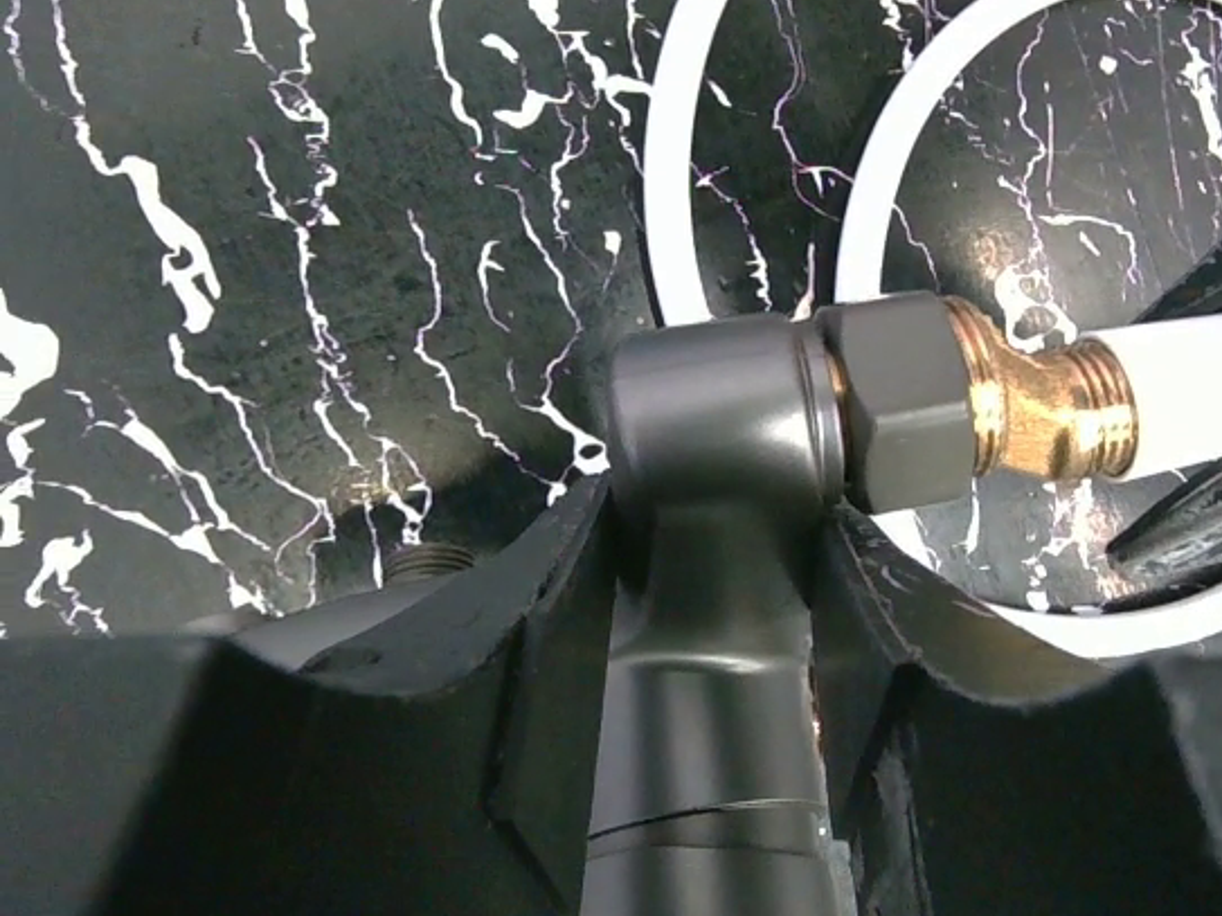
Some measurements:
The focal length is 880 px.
Input: The grey nut at x=896, y=349 less wide than 3 centimeters?
Output: Yep
Input: So how far away from us is the brass-tipped fitting at x=1052, y=410 in this picture in cm?
Output: 11.4
Input: Distance between the brass-tipped fitting at x=1052, y=410 and the grey nut at x=896, y=349 please
In cm, please.
Output: 2.4
Input: How far does the grey nut at x=896, y=349 extend at its longest in cm?
Output: 2.6
Input: Give me the range from the camera to the grey nut at x=896, y=349. In cm, please.
Output: 10.7
